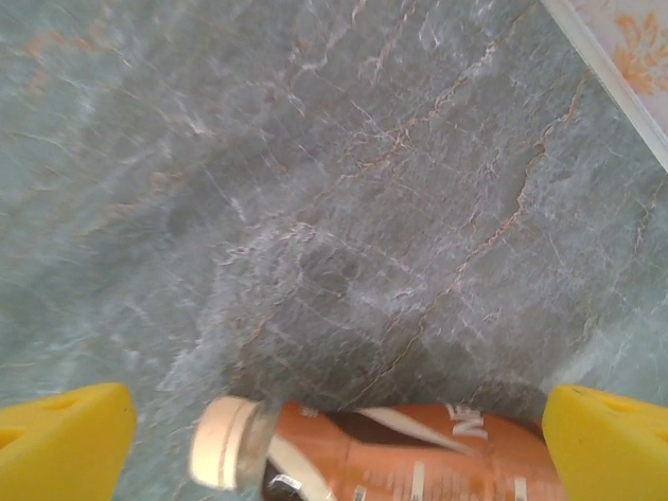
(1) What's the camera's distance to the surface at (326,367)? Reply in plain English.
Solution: 182 mm, roughly.
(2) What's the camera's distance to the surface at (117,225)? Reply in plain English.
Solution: 183 mm, roughly.
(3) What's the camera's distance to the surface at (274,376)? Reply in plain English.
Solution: 181 mm, roughly.
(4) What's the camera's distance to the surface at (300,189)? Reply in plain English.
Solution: 186 mm, roughly.
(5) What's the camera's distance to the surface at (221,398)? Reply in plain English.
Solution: 164 mm, roughly.
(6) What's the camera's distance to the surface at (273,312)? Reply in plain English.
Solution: 182 mm, roughly.
